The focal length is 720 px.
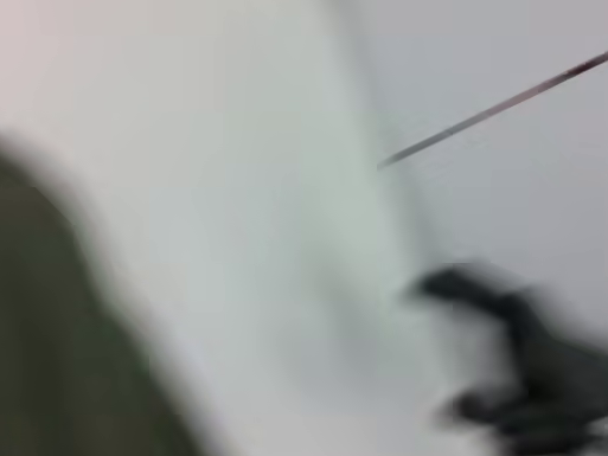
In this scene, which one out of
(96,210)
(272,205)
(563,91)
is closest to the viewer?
(96,210)

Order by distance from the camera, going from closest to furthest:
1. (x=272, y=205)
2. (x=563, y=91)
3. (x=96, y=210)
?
(x=96, y=210) → (x=272, y=205) → (x=563, y=91)

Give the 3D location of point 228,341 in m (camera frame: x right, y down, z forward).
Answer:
(-0.035, 0.052, 0.328)

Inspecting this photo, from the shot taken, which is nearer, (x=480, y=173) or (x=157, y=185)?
(x=157, y=185)

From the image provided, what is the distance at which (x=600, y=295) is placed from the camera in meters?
0.57

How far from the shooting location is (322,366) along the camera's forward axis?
1.291 feet

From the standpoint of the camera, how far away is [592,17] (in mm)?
558

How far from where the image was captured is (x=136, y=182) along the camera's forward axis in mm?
315

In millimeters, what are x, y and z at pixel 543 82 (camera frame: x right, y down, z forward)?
(188, -115, 579)

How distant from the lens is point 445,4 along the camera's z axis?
0.61 m

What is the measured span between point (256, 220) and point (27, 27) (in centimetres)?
15.0

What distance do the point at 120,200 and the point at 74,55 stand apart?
0.219 feet

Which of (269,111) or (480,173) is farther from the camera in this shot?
(480,173)

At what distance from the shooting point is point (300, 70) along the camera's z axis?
1.655ft

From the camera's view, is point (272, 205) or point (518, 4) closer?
point (272, 205)

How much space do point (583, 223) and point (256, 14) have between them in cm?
29.9

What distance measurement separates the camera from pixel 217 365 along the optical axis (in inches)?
12.40

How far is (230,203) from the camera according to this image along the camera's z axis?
0.38 metres

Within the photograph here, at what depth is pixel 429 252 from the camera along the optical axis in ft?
1.94

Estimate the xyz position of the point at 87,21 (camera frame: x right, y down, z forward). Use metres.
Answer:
(-0.097, -0.092, 0.327)

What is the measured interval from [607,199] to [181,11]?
1.156 feet

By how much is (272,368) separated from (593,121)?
351mm

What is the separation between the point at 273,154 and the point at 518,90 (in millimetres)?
256
